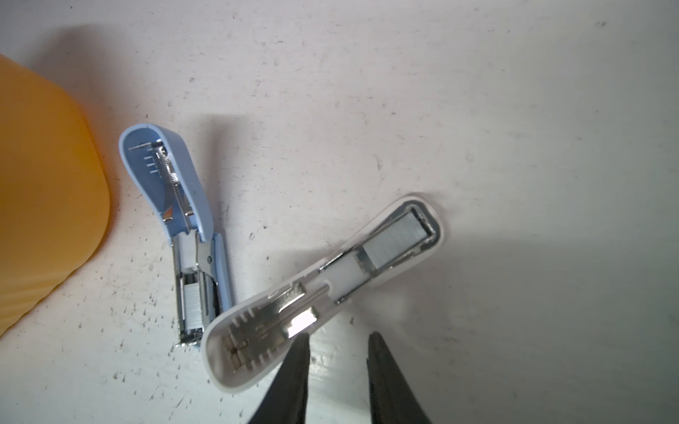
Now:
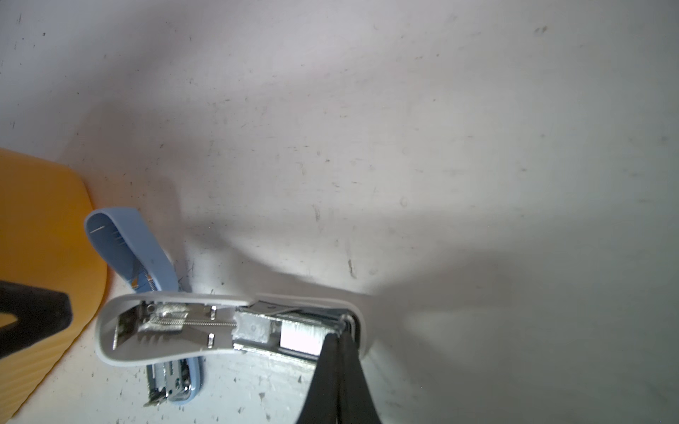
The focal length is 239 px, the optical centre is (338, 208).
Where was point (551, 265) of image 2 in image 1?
[596, 219]
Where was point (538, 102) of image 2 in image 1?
[594, 84]
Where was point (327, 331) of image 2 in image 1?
moved
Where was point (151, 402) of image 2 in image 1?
[181, 343]
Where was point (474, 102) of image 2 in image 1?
[539, 76]
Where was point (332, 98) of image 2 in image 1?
[402, 55]
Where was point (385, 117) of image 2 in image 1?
[455, 79]
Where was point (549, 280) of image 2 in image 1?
[594, 231]
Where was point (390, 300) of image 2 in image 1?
[450, 246]
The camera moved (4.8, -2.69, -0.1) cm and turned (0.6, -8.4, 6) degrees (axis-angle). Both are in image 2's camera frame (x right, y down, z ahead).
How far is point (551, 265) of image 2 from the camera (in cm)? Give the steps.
In image 1: (596, 219)
Lens distortion: small
With the camera's turn undone = (596, 219) rotated by (-0.6, 8.4, -6) degrees = (687, 189)
Disparity in x = 687 - 551 = 136 px
Pixels from centre = 687 - 338 = 349 px
Depth = (focal length * move right - pixels from centre * move ahead) / disparity = (239 * 4.8 - 349 * (-0.1)) / 136 = (1147.2 - (-34.9)) / 136 = 1182.1 / 136 = 8.7 cm
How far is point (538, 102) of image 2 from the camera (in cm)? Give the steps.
In image 1: (594, 84)
Lens distortion: small
With the camera's turn undone = (594, 84) rotated by (-0.6, 8.4, -6) degrees = (663, 31)
Disparity in x = 663 - 538 = 125 px
Pixels from centre = 663 - 338 = 325 px
Depth = (focal length * move right - pixels from centre * move ahead) / disparity = (239 * 4.8 - 325 * (-0.1)) / 125 = (1147.2 - (-32.5)) / 125 = 1179.7 / 125 = 9.4 cm
